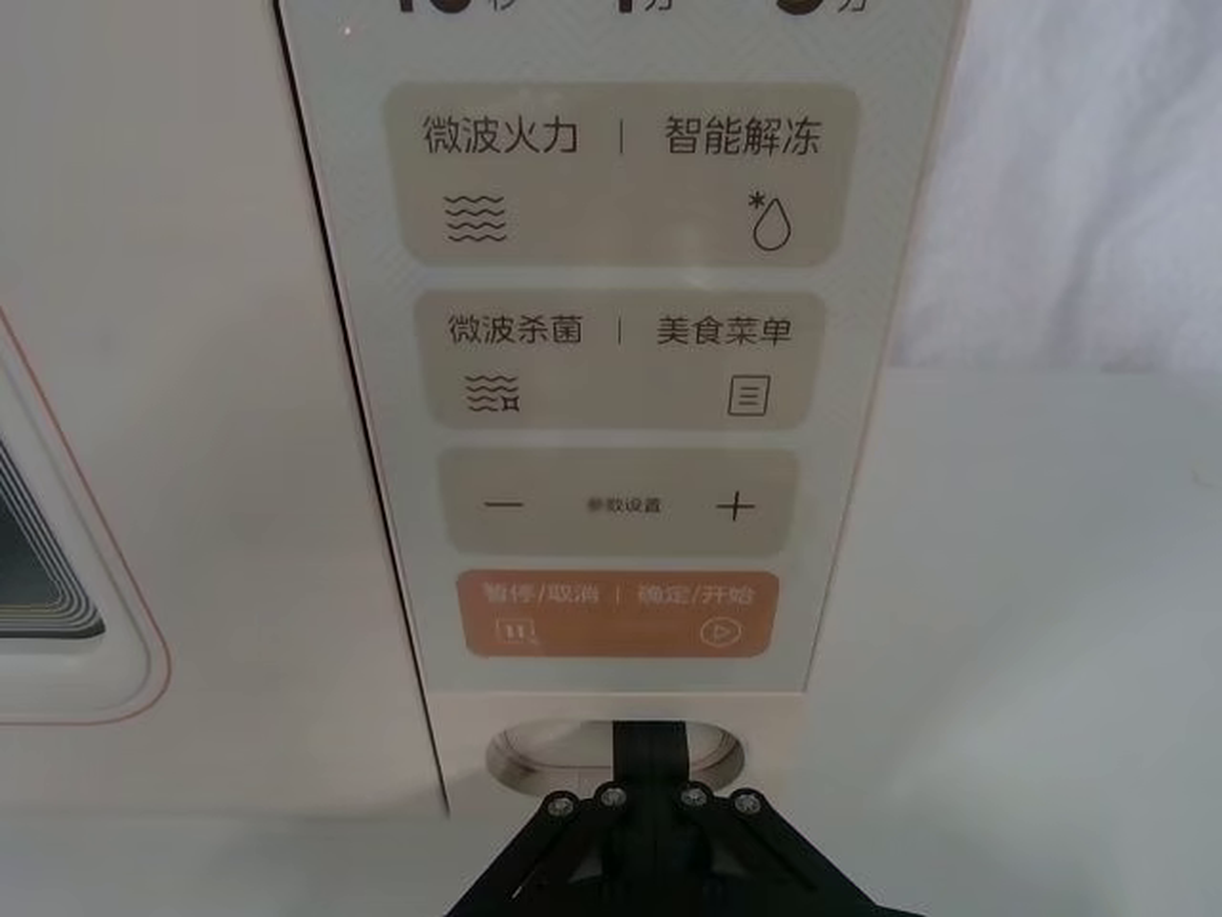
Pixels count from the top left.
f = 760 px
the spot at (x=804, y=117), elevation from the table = 17.5 cm.
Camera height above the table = 19.4 cm.
